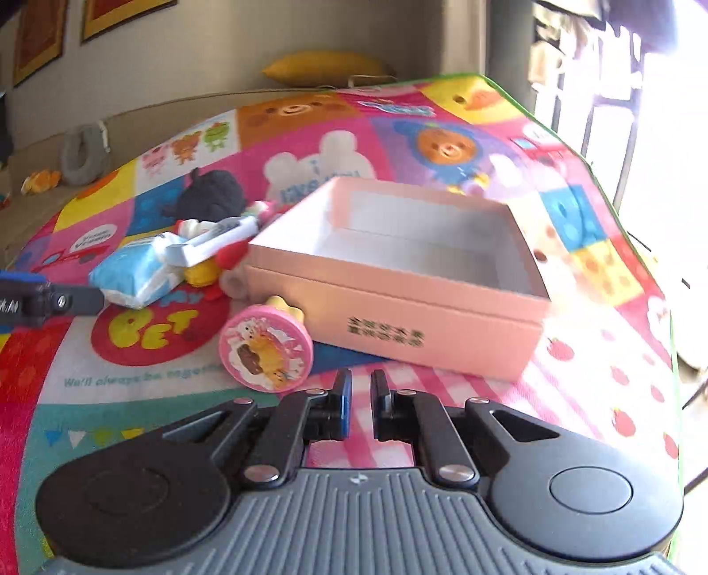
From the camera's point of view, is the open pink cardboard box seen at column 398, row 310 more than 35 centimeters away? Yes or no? No.
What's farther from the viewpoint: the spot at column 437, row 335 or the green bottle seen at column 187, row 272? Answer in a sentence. I can't tell, because I don't see any green bottle.
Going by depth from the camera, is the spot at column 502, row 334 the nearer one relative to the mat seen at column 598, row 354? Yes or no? Yes.
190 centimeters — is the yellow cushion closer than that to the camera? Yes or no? Yes.
